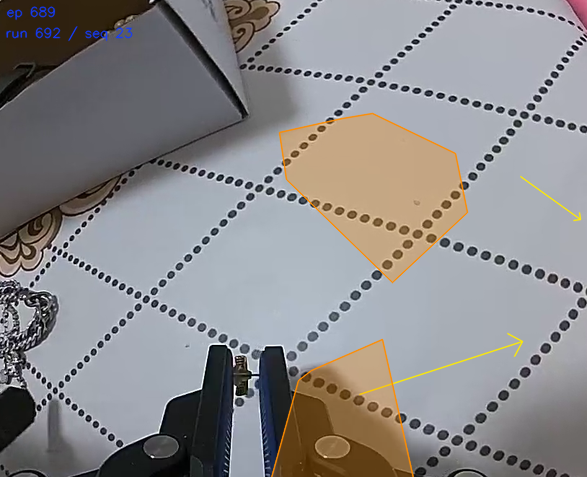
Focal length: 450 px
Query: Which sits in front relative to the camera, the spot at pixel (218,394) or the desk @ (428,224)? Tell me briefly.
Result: The spot at pixel (218,394), by the look of it.
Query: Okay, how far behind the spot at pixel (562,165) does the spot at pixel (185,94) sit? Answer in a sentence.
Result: Depth difference is 28mm.
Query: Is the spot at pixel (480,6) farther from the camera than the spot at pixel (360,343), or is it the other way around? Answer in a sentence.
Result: My answer is the spot at pixel (480,6).
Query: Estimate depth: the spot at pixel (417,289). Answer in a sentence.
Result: It's roughly 140mm from the lens.
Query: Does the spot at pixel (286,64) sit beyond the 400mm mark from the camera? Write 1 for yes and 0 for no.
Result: 0
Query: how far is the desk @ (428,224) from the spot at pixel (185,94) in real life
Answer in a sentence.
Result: They're about 103mm apart.
